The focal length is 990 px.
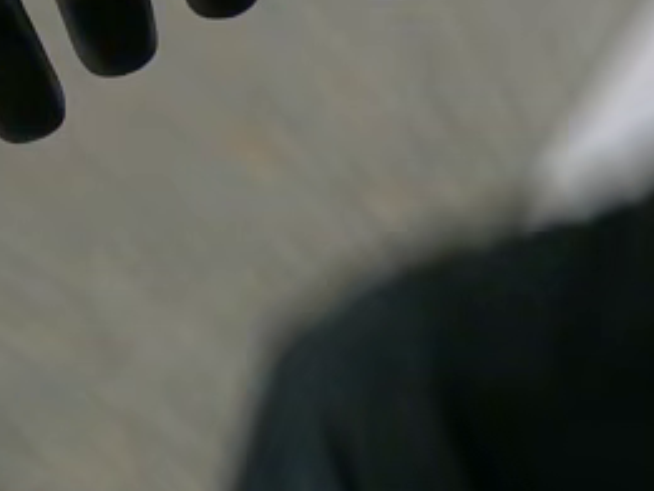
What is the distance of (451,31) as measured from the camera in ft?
1.92

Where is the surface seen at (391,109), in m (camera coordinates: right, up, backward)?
(0.038, 0.077, -0.582)

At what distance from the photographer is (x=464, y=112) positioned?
0.59m

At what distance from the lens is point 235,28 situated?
558 millimetres

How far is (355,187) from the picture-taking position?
1.913ft

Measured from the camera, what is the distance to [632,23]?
60.7 centimetres

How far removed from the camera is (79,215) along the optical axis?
1.815 feet

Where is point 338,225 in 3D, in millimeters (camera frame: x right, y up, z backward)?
(7, 11, -584)

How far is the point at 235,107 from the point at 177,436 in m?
0.19

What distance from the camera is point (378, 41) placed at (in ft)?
1.89

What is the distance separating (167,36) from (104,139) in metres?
0.07

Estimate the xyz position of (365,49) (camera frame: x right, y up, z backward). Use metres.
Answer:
(0.023, 0.110, -0.575)

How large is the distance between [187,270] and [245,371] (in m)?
0.07

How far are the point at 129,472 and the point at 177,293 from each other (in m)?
0.11

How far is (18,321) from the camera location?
21.79 inches

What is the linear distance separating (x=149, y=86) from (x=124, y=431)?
0.19 meters

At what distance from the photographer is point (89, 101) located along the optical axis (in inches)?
21.55

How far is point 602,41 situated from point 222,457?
339 mm
